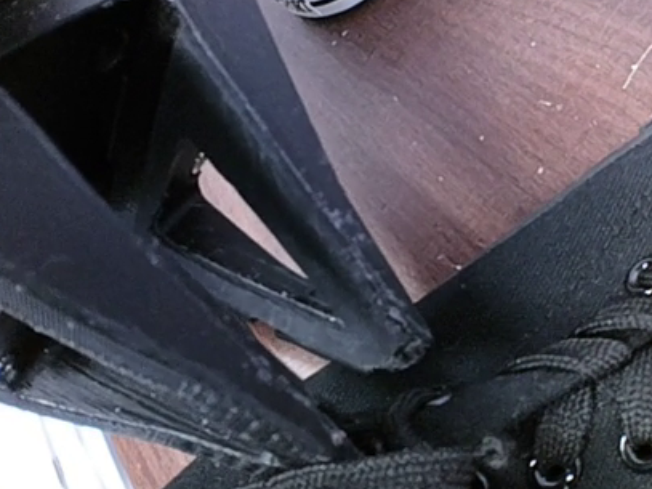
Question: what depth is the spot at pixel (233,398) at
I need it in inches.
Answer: The spot at pixel (233,398) sits about 2.6 in away.

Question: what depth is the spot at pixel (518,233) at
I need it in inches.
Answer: The spot at pixel (518,233) sits about 4.5 in away.

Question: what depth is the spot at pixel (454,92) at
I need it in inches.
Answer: The spot at pixel (454,92) sits about 6.7 in away.

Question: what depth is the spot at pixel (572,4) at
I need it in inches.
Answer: The spot at pixel (572,4) sits about 6.0 in away.

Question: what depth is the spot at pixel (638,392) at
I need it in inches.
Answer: The spot at pixel (638,392) sits about 2.9 in away.

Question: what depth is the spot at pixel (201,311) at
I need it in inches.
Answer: The spot at pixel (201,311) sits about 2.6 in away.

